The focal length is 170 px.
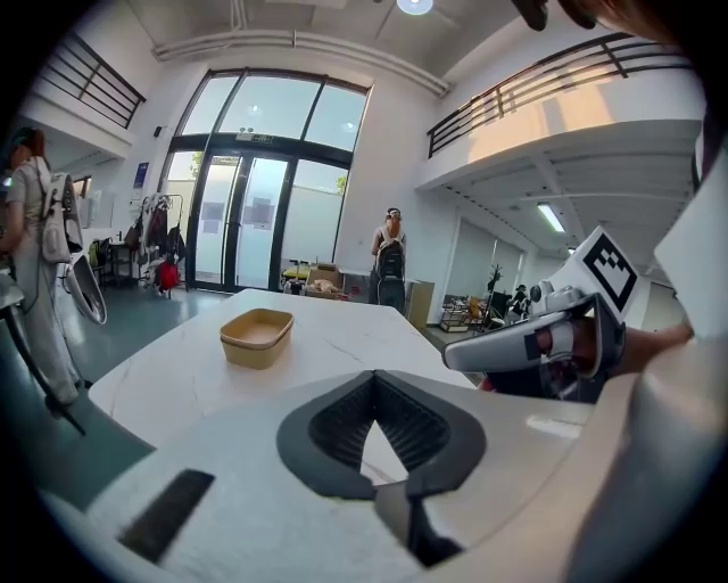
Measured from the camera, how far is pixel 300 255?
2.80 metres

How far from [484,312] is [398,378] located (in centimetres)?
470.0

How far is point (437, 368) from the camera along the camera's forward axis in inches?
14.99

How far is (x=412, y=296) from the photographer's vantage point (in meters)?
2.98

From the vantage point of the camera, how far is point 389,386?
0.09 metres

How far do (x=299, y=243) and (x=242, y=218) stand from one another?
1.11 metres

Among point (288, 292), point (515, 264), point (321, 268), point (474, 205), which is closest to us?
point (288, 292)

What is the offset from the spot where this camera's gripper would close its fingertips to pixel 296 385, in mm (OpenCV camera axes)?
(-130, 109, 149)

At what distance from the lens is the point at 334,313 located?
634 mm

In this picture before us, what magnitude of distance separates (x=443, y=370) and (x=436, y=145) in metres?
3.77

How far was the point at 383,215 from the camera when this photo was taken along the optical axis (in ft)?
9.21

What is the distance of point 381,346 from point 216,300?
3.10 metres

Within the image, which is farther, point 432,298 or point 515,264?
point 515,264

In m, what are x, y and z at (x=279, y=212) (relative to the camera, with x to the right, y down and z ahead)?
(-1.475, -1.300, 2.541)

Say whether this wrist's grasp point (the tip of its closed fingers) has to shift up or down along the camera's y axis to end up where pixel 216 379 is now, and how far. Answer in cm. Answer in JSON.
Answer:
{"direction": "down", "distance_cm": 9.5}

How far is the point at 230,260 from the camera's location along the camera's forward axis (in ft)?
8.10

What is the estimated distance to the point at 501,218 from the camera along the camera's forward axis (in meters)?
3.50

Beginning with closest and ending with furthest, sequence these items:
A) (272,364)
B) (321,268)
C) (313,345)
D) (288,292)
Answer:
(272,364), (313,345), (288,292), (321,268)

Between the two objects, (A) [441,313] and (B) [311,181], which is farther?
(A) [441,313]

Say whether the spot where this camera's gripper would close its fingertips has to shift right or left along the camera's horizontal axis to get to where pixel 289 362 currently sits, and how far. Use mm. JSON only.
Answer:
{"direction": "left", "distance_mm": 165}

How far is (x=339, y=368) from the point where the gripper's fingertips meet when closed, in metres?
0.25

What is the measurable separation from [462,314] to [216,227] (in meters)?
5.29

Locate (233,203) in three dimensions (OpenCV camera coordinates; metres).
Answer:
(-2.254, -1.465, 2.280)

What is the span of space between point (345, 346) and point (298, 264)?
6.383ft

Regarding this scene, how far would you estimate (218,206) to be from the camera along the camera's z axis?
2213 mm

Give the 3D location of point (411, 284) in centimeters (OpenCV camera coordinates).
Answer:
(74.6, -10.7, 291.2)

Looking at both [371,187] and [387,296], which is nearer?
[387,296]
